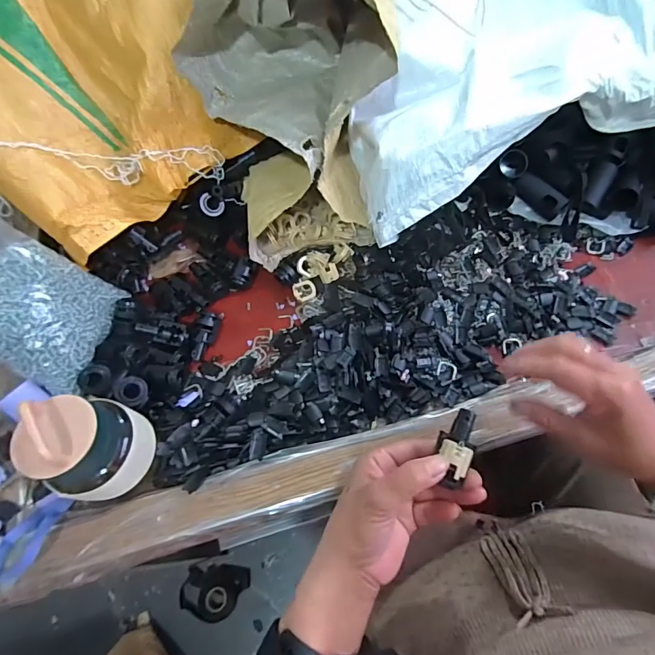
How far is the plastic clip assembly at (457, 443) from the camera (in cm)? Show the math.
Edge pixels: (460, 408), (458, 488)
Physical size ≈ 5.5 cm
Apparent size = √((460 − 458)² + (488 − 408)²) = 80 px
Focal length ≈ 420 px
Depth = focal length × physical size ÷ apparent size = 420 × 5.5 ÷ 80 = 28.9 cm
